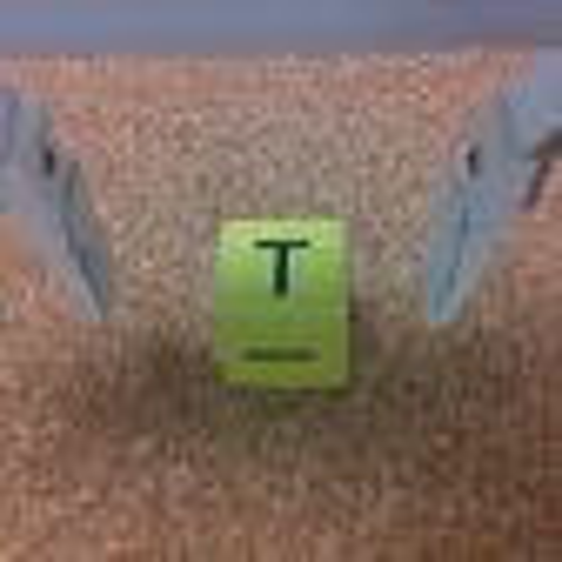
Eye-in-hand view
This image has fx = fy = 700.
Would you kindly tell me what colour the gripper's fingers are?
The gripper's fingers are grey.
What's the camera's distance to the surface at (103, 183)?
26.5 cm
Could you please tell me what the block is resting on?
The block is resting on a brown, speckled surface.
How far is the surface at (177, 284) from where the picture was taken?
23.1 cm
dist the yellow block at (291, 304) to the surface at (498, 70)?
18.8 cm
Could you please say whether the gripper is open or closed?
The gripper is open.
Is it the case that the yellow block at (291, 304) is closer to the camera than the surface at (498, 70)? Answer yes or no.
Yes
